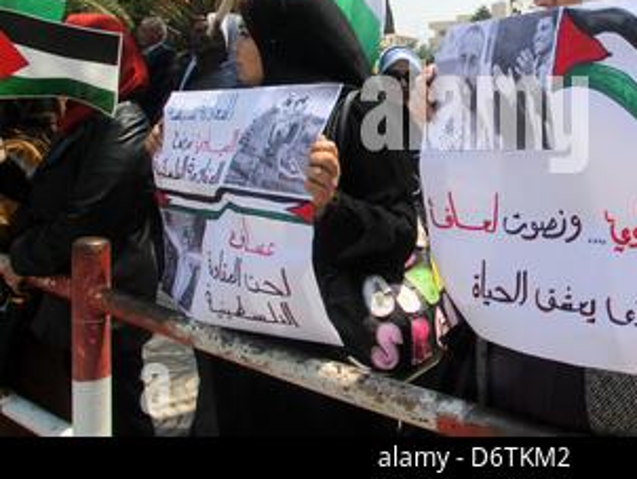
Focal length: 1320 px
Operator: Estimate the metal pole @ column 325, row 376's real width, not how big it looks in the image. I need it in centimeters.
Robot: 5.4 centimeters
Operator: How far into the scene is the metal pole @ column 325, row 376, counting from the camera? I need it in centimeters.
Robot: 234.5 centimeters
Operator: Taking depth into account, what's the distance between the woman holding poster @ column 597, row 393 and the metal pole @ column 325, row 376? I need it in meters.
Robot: 0.533 meters
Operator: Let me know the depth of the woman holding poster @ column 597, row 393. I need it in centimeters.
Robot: 207.2 centimeters
